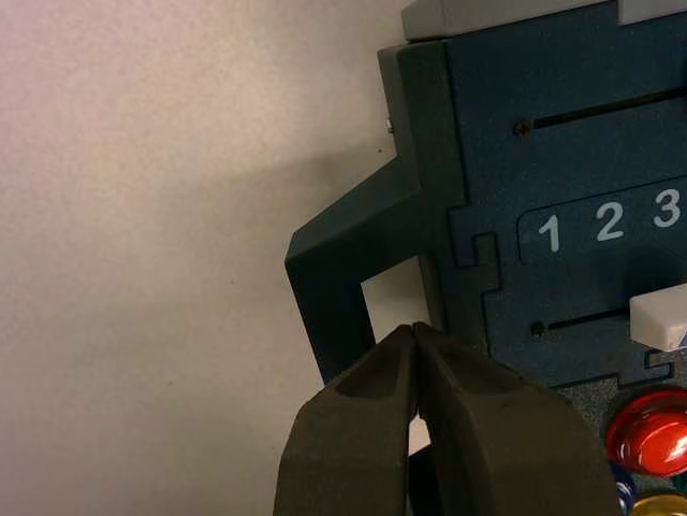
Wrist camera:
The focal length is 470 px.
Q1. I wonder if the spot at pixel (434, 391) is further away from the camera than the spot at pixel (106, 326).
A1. No

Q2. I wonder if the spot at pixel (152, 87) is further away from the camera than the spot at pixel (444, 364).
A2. Yes

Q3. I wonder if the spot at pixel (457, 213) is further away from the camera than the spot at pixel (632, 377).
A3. No

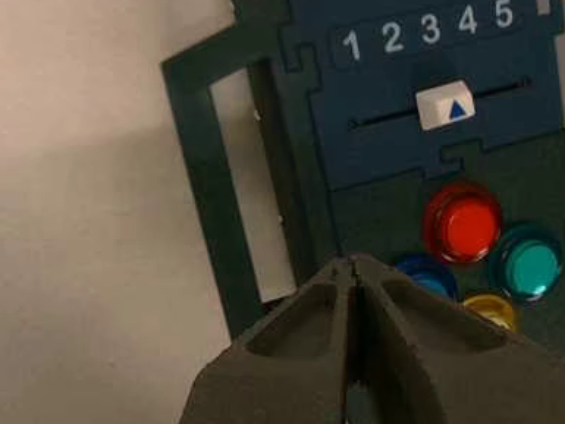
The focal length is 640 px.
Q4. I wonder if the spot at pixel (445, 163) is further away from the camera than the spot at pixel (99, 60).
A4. No

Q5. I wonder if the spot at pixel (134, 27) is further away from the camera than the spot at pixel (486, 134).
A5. Yes

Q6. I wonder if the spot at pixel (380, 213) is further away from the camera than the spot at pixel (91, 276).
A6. No

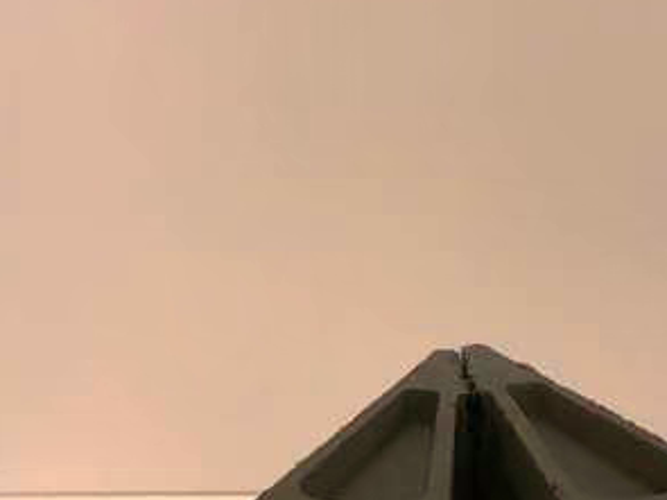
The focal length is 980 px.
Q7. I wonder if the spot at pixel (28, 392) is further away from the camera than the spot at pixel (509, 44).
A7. Yes

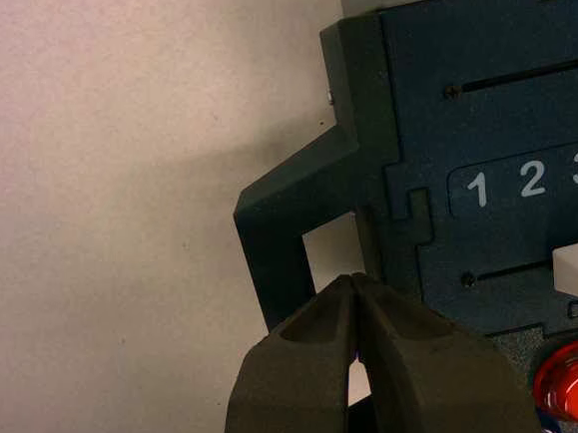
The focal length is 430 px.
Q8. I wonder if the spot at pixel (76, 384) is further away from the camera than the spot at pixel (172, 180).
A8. Yes

